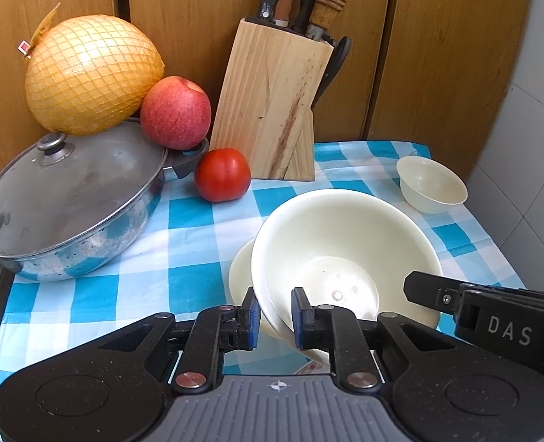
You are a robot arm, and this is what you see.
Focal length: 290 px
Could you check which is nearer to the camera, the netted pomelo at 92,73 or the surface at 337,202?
the surface at 337,202
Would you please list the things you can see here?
I can see a lidded pot, a netted yellow fruit, an apple, a tomato, a knife block, white dishes, a checked cloth and a black gripper.
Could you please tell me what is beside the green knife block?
The knife block is actually light wood; a tomato is beside it.
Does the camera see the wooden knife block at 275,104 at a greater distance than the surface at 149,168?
yep
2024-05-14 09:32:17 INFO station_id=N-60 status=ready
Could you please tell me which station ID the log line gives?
The station ID in the log line is N-60.
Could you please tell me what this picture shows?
A black gripper is at a white bowl on a kitchen counter covered with a checked cloth, with a pot, some produce and a knife block behind it.
